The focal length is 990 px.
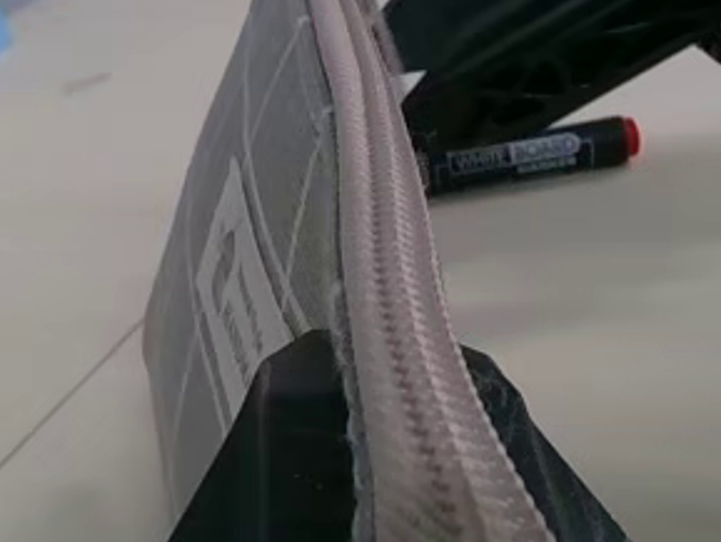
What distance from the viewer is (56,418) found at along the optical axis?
0.294m

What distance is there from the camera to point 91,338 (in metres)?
0.331

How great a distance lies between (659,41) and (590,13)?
1.9 cm

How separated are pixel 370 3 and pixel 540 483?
7.7 cm

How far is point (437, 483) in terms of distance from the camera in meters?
0.063

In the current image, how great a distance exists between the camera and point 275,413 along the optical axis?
0.073 metres

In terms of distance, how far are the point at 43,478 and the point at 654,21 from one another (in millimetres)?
194

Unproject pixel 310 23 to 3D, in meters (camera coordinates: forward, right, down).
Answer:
(0.127, -0.006, -0.032)

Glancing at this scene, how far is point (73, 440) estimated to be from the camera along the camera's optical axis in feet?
0.928

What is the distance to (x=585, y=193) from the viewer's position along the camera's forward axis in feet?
1.207

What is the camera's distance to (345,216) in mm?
89

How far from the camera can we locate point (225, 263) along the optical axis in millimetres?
151

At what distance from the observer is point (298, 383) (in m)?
0.076

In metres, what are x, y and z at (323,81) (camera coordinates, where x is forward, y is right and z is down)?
(0.115, -0.004, -0.022)

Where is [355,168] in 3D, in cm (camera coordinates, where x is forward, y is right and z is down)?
(9.5, -0.1, -1.0)
